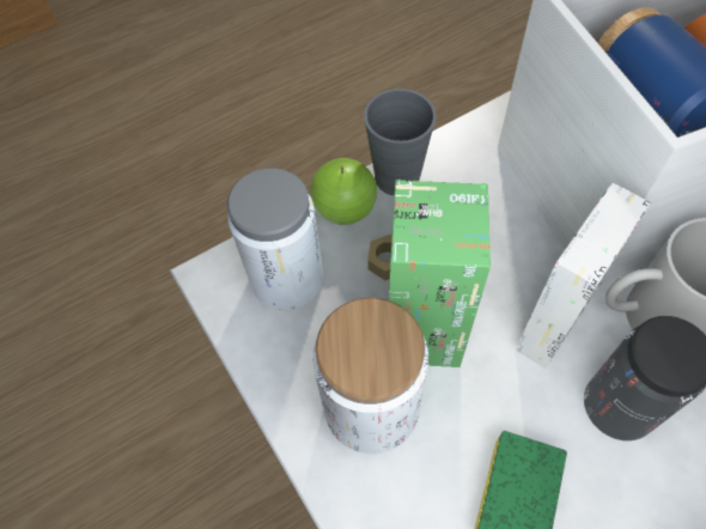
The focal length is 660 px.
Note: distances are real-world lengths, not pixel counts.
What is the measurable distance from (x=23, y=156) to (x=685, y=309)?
165.6cm

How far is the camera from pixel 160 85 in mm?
1837

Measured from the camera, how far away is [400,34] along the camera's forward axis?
1.909 meters

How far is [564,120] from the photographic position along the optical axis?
0.609m

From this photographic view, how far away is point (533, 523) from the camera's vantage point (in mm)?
529

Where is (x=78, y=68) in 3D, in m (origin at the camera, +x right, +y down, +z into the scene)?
(-0.772, -0.550, 1.878)

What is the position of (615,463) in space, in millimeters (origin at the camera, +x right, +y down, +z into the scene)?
(234, 177, 585)

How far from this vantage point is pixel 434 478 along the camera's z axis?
23.00 inches

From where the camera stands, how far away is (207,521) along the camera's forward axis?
4.158ft

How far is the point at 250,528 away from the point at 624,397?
927mm

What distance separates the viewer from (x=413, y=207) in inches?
19.27

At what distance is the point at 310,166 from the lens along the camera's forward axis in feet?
5.514

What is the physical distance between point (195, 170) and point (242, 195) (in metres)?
1.175

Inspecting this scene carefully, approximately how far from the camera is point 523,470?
550 millimetres

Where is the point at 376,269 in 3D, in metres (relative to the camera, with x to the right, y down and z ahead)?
(0.024, 0.005, 0.678)
